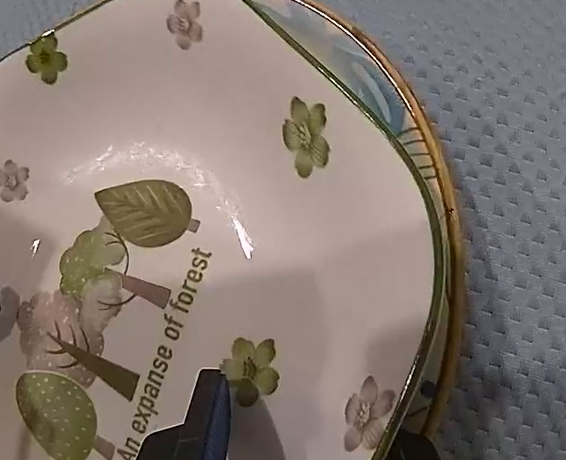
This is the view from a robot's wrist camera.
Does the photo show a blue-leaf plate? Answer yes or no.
yes
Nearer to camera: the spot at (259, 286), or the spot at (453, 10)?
spot at (259, 286)
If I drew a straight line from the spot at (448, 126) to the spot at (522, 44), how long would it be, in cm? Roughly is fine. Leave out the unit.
4
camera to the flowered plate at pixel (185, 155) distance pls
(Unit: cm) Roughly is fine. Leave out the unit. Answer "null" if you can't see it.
15
